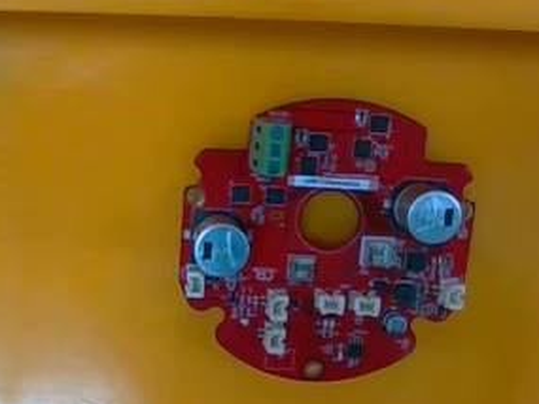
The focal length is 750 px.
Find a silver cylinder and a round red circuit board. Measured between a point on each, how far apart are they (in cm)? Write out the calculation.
Silver cylinder: pixel (422, 212), depth ≈ 21.5 cm
Round red circuit board: pixel (252, 236), depth ≈ 22.9 cm
Difference in the image plane ≈ 4.9 cm
Depth difference = 22.9 − 21.5 = 1.4 cm
Distance = √(difference in the image plane² + depth difference²) = √(4.9² + 1.4²) = 5.1 cm
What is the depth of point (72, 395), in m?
0.26
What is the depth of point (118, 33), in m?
0.21
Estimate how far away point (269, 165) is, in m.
0.22
